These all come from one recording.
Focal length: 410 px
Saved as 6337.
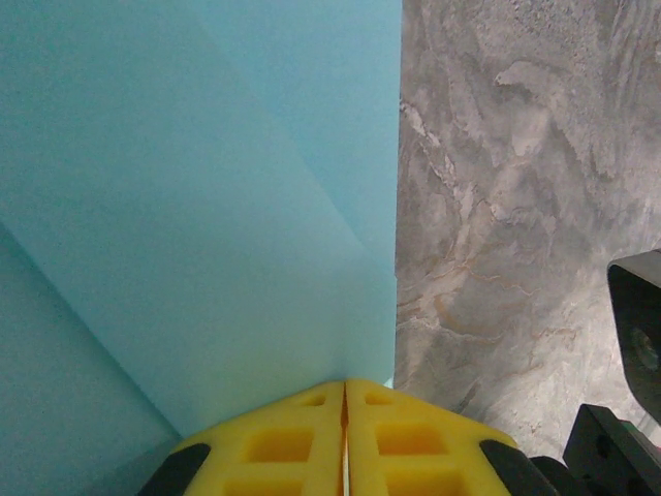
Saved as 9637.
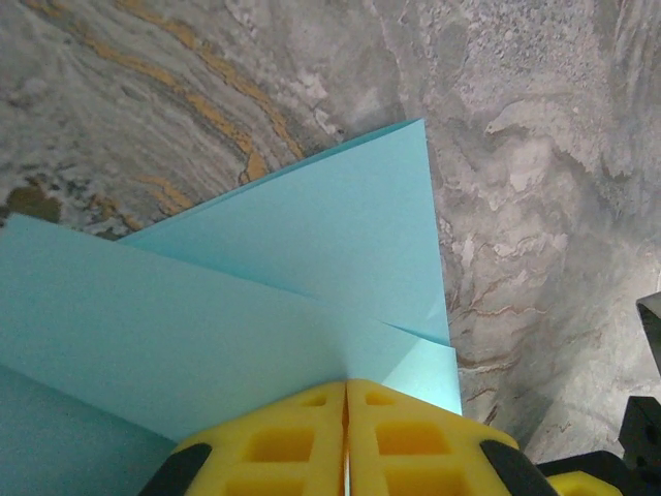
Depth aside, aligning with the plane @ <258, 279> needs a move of 1.5 cm left and 3.6 cm up.
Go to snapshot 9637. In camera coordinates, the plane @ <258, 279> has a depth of 7.1 cm.
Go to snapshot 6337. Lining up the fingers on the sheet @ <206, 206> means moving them 2.1 cm left and 5.1 cm up.
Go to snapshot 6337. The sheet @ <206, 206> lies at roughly 6.2 cm from the camera.
